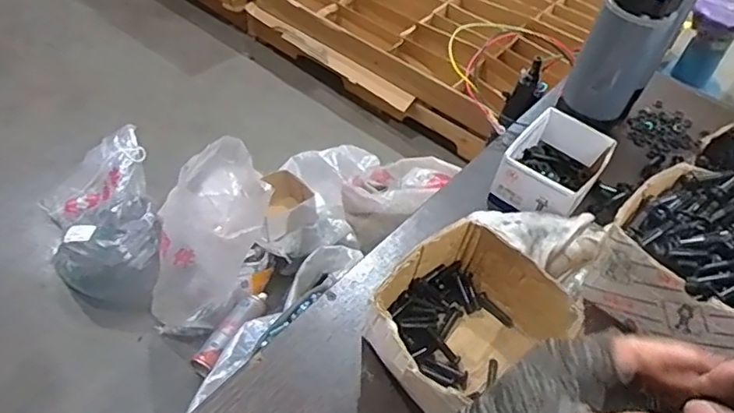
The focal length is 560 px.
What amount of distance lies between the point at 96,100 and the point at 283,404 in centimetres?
124.7

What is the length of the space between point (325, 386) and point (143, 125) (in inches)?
49.22

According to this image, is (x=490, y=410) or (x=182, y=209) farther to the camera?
(x=182, y=209)

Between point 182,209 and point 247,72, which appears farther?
point 247,72

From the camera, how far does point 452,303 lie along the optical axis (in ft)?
1.720

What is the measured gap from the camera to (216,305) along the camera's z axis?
1135mm

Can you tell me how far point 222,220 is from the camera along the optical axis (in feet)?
3.433

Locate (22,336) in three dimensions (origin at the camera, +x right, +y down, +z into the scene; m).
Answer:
(-0.682, 0.257, 1.117)

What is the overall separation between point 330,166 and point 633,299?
1011 millimetres

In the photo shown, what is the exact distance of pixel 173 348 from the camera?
113.1cm

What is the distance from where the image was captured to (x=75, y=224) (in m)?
1.151

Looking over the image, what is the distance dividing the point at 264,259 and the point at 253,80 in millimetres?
739

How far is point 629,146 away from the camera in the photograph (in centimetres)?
73.0

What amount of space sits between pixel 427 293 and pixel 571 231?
0.524 ft

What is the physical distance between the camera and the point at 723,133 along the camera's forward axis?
0.639 meters

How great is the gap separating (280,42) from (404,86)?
489mm

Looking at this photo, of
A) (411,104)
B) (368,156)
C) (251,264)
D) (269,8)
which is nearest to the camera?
(251,264)

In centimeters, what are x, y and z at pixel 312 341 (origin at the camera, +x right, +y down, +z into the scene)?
(-4.7, 11.8, 49.4)

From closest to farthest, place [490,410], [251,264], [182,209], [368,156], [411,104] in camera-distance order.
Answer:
1. [490,410]
2. [182,209]
3. [251,264]
4. [368,156]
5. [411,104]

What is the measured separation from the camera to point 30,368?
3.590 feet

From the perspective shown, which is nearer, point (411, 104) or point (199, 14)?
point (411, 104)

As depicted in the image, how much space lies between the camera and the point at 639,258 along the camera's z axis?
15.38 inches

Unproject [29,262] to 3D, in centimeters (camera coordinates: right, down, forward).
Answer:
(-73.1, 12.1, 122.0)
